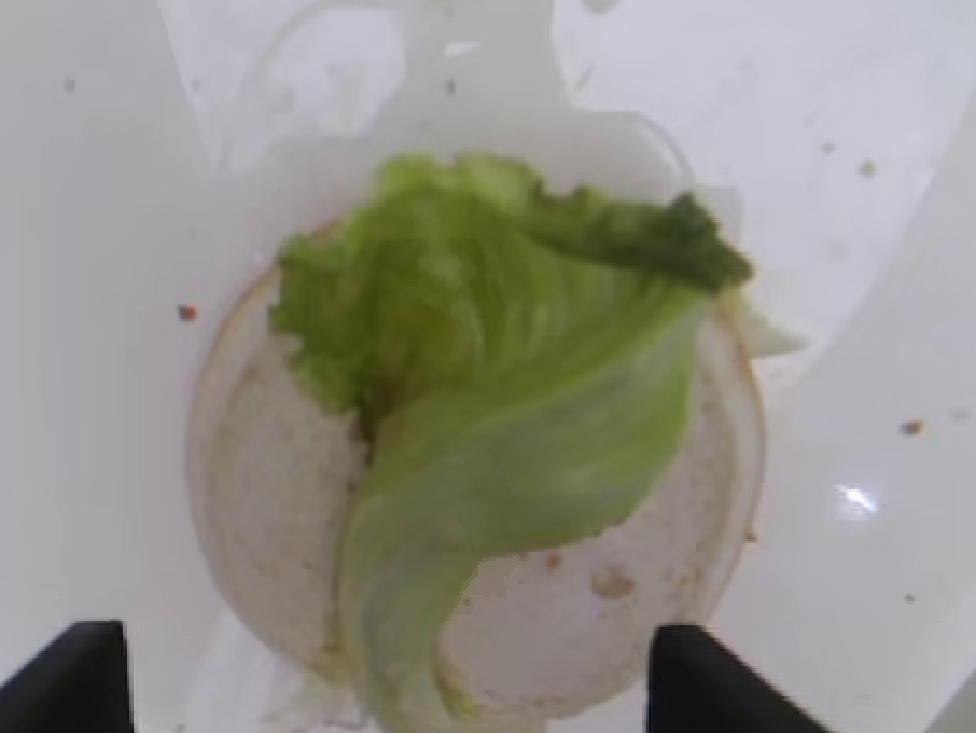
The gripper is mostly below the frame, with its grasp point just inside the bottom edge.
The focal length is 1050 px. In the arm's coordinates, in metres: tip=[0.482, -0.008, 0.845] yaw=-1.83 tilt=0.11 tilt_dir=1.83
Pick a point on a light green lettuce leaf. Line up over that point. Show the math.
Light green lettuce leaf: pixel (496, 436)
Going straight down, the gripper lands at: (416, 514)
Error right in the picture ≈ 0.011 m
Error up in the picture ≈ 0.014 m
Picture right, in the arm's axes = (cos(yaw), sin(yaw)) = (cos(-1.83), sin(-1.83)) = (-0.256, -0.967)
Picture up, in the arm's axes = (-sin(yaw), cos(yaw)) = (0.967, -0.256)
Move = error right * picture right + error up * picture up = 0.011 * (-0.256, -0.967) + 0.014 * (0.967, -0.256) = (0.011, -0.014) m
Target = tip + move = (0.482, -0.008) + (0.011, -0.014) = (0.493, -0.022) m
Length of the move = sqrt(0.011^2 + (-0.014)^2) = 0.018 m
Already lined up (within 0.02 m)? 0.018 < 0.02, so yes
